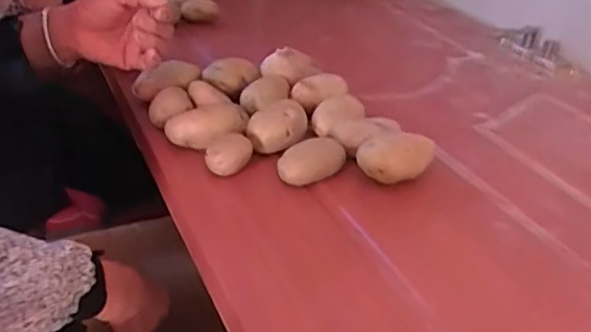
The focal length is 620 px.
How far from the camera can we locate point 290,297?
66.0cm

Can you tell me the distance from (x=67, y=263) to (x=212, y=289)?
0.508 feet

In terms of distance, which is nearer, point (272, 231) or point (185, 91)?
point (272, 231)

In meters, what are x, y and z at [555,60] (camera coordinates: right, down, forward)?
(0.443, -0.179, 1.054)

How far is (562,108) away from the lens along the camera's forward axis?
90.8 centimetres

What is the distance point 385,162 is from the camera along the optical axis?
68.2cm

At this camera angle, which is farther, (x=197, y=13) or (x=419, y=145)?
(x=197, y=13)

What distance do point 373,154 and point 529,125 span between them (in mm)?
296

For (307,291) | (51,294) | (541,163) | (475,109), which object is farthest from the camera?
(475,109)

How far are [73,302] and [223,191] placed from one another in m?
0.194

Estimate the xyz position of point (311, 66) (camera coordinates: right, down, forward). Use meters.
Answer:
(0.022, -0.138, 0.856)

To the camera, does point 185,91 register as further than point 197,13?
No

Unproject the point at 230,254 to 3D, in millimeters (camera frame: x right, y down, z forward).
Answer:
(-70, 95, 661)

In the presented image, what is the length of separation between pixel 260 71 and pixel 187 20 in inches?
14.52

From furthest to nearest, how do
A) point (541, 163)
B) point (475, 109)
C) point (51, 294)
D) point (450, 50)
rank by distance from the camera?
point (450, 50)
point (475, 109)
point (541, 163)
point (51, 294)

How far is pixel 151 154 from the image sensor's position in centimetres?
79.4

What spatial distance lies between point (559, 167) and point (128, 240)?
1.910 ft

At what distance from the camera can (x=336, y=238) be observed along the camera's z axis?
2.165 feet

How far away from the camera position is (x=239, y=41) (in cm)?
118.7

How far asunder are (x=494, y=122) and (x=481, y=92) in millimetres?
95

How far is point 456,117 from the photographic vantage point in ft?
2.847

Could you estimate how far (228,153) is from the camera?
26.97 inches

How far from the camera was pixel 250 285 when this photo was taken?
2.148 ft
